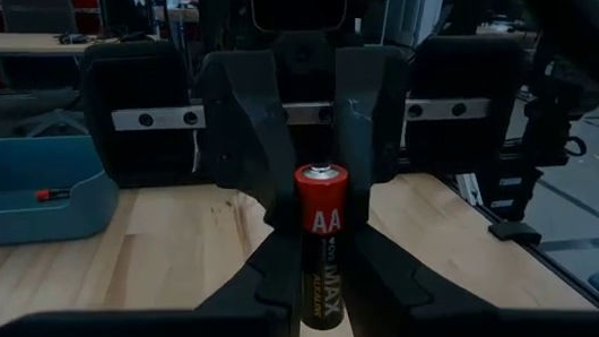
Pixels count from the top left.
the spot at (395, 69) z-depth = 0.15 m
line length the spot at (163, 267) to the teal bin at pixel (5, 193) = 0.28 m
shallower of the spot at (558, 153) and the teal bin at pixel (5, 193) = The teal bin at pixel (5, 193)
the spot at (395, 69) distance from the spot at (546, 186) = 3.13 m
the spot at (381, 250) distance to camera = 0.08 m
camera range to the spot at (154, 52) = 0.15 m
farther target (the spot at (163, 267), the spot at (32, 83)) = The spot at (32, 83)
real distance the spot at (558, 153) to the spot at (32, 83) = 3.19 m
